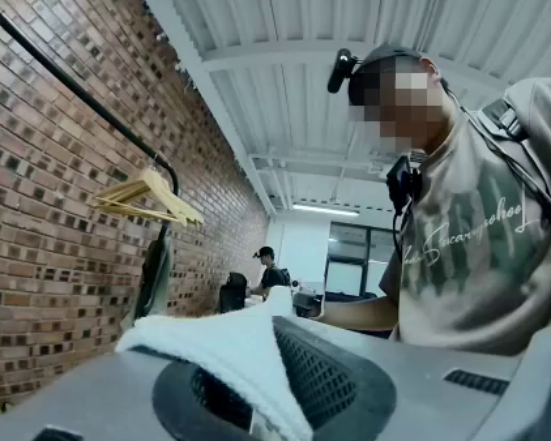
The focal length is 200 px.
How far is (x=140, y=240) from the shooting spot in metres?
1.04

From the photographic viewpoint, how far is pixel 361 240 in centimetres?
433.9

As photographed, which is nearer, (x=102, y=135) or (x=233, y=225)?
(x=102, y=135)

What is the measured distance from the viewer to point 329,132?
88.65 inches

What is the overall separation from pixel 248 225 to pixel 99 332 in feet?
8.06

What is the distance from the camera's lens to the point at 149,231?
1.12 metres

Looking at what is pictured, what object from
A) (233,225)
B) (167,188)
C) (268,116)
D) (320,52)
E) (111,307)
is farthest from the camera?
(233,225)

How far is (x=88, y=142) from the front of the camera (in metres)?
0.64

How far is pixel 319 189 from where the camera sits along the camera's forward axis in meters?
3.61

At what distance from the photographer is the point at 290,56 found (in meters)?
1.24

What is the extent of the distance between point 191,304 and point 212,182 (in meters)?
1.20

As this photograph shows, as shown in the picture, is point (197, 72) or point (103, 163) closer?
point (103, 163)

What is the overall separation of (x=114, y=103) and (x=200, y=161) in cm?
87.9

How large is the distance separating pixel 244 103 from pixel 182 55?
3.300 ft

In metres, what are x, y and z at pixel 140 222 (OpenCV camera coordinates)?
(-0.804, 0.011, 1.034)

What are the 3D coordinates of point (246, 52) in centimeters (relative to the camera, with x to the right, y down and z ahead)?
(-21.9, -134.1, 128.8)

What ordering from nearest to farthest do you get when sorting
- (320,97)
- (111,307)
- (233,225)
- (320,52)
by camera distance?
(111,307) < (320,52) < (320,97) < (233,225)

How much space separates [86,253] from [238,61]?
1.68 m

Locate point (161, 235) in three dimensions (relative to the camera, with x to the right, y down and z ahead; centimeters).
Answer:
(-46.9, 6.2, 73.8)

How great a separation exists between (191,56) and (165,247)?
142.5 centimetres

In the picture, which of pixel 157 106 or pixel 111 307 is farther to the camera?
pixel 157 106

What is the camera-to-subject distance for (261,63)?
4.355 ft

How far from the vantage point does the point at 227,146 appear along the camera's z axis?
6.673ft
